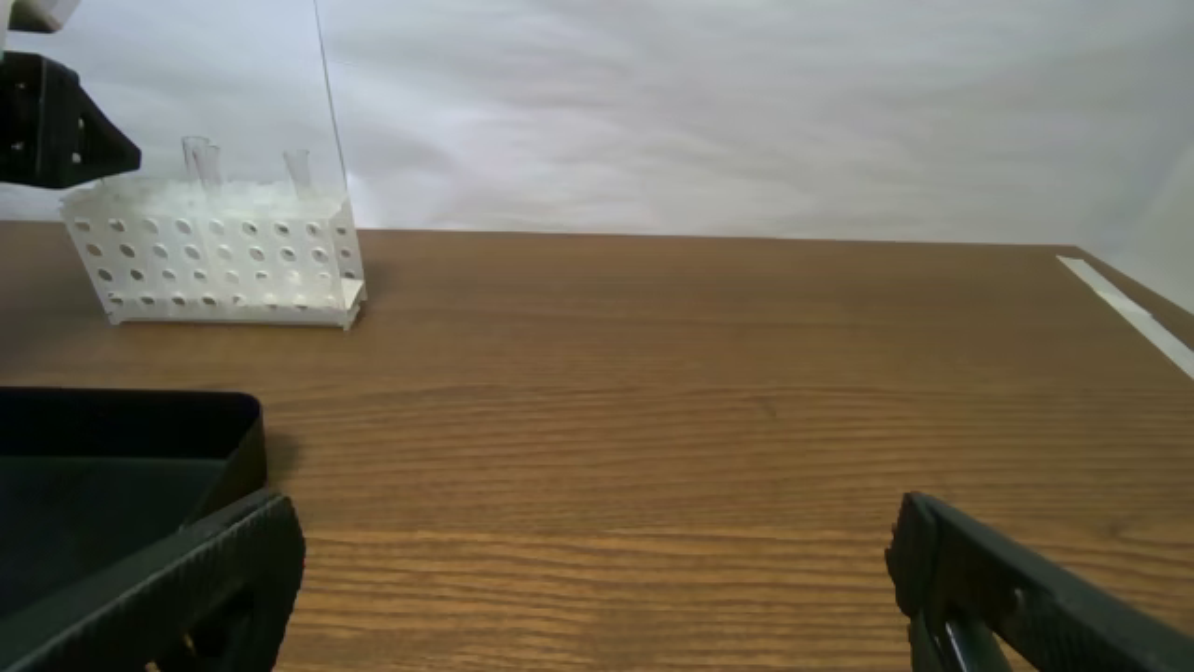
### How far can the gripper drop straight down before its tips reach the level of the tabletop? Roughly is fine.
7 in.

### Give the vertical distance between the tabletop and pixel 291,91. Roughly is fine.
5 in.

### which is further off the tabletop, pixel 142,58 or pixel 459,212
Pixel 142,58.

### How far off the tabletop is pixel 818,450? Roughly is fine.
0 in.

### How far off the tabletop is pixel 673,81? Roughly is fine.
6 in.

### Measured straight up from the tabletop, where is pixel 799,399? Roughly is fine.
0 in.

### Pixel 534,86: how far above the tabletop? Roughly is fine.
6 in.

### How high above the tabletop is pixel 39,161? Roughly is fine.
6 in.

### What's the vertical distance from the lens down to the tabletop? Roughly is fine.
10 in.

